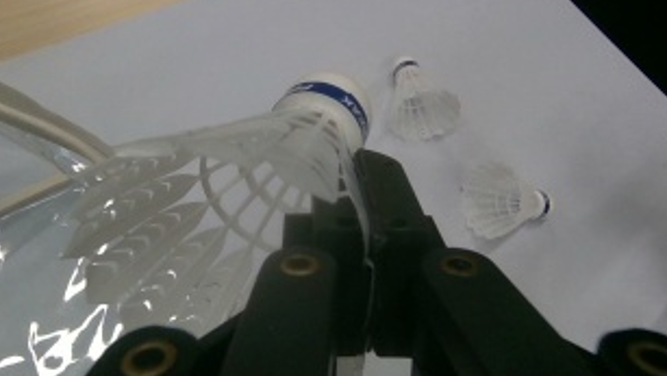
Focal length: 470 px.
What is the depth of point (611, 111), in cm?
50.6
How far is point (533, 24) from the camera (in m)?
0.535
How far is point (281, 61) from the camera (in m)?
0.437
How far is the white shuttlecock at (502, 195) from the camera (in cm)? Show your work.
True span ≈ 5.9 cm
Endpoints: (465, 213), (528, 184)
Span in pixels = sqrt((528 - 465)^2 + (213 - 184)^2) = 69 px
Depth = focal length * true span / span in pixels = 470 * 5.9 / 69 = 40.2 cm
